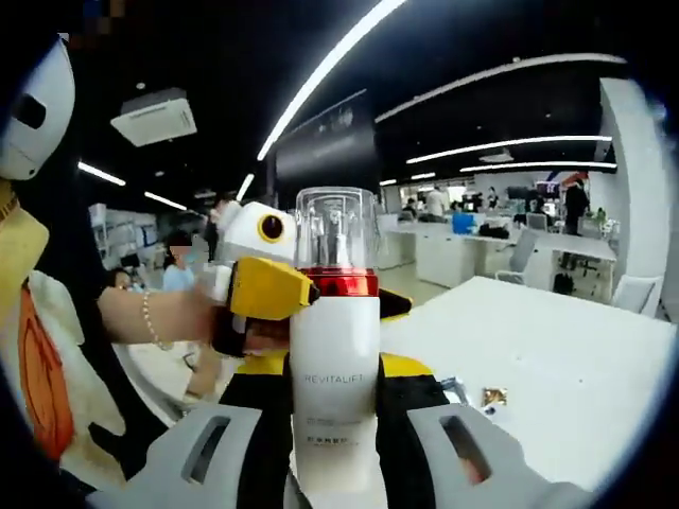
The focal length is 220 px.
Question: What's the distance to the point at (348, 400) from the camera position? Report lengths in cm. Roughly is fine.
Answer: 8 cm.

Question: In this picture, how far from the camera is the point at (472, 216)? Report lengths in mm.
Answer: 2400 mm.

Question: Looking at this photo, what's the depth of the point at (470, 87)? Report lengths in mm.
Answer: 1964 mm.

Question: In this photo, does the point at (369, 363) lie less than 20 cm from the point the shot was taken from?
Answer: Yes.

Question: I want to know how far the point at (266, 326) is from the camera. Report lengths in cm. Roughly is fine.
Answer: 18 cm.

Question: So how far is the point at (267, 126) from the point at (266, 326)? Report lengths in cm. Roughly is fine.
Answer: 360 cm.

